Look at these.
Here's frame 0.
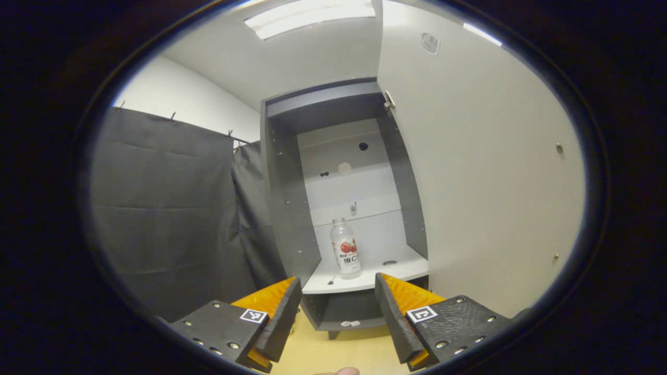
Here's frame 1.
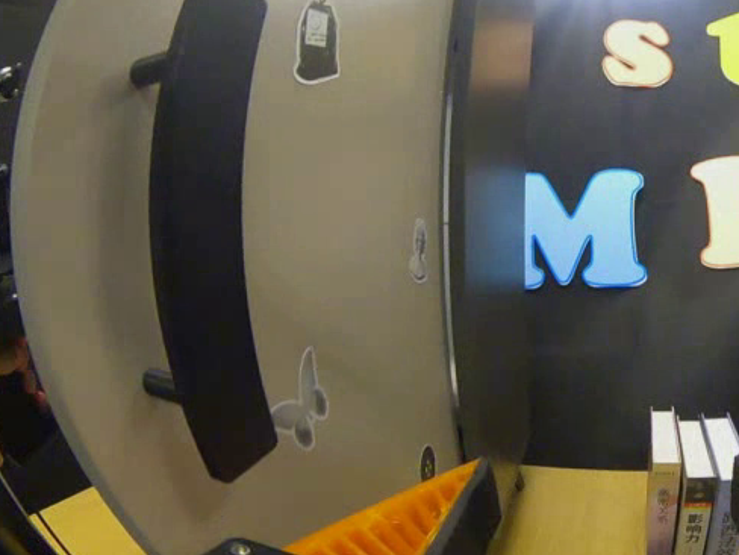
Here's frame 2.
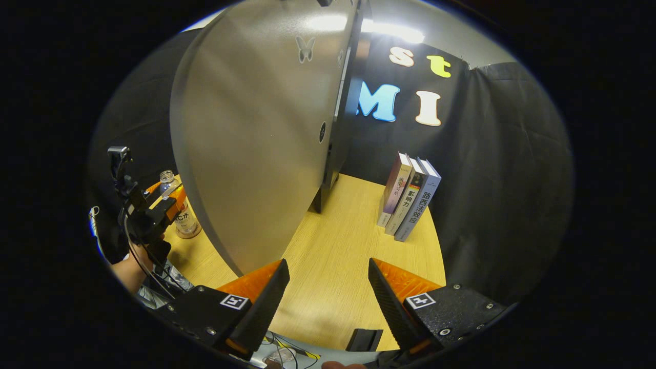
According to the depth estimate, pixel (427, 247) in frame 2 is 16 inches from the camera.
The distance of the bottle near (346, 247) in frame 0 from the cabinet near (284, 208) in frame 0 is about 8 inches.
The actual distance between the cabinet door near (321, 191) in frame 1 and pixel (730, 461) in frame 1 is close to 16 inches.
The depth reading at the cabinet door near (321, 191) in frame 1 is 10 inches.
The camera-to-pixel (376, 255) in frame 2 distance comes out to 15 inches.
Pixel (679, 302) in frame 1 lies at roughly 31 inches from the camera.
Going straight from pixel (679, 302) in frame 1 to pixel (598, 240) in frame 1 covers 9 inches.
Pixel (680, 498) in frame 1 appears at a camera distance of 14 inches.
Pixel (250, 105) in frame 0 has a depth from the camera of 89 inches.
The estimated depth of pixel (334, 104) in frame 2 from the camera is 12 inches.
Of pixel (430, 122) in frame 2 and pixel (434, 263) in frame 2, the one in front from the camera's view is pixel (434, 263) in frame 2.
